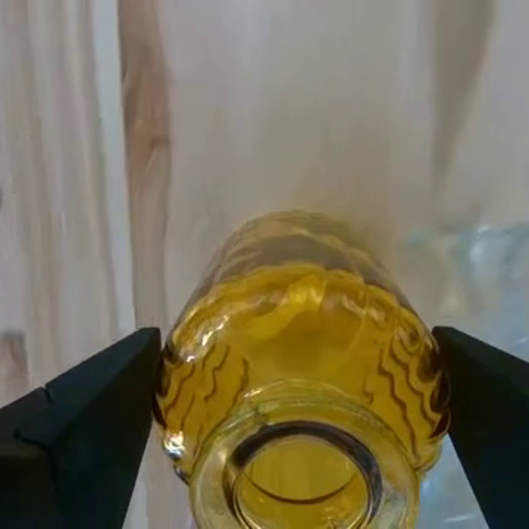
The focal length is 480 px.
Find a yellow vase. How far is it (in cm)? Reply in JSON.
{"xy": [303, 398], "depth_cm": 8.4}
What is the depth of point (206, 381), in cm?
9.2
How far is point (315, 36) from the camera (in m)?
0.15
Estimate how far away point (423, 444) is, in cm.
9.3
